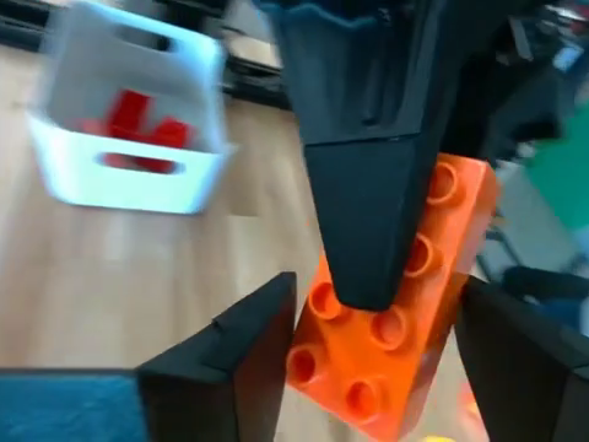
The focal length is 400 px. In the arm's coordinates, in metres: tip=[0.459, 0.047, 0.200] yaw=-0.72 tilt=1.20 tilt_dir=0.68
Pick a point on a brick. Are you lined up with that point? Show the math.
Brick: pixel (390, 333)
Going straight down, the gripper lands at: (378, 294)
Gap right in the picture ≈ -0.004 m
Gap up in the picture ≈ -0.020 m
Picture right, in the arm's axes = (cos(yaw), sin(yaw)) = (cos(-0.72), sin(-0.72)) = (0.752, -0.659)
Picture up, in the arm's axes = (-sin(yaw), cos(yaw)) = (0.659, 0.752)
Move = gap right * picture right + gap up * picture up = -0.004 * (0.752, -0.659) + (-0.020) * (0.659, 0.752) = (-0.016, -0.012) m
Goal = tip + move = (0.459, 0.047) + (-0.016, -0.012) = (0.443, 0.035) m
Length of the move = sqrt((-0.016)^2 + (-0.012)^2) = 0.02000 m
Lined up (within 0.02 m)? 0.02000 >= 0.02, so no
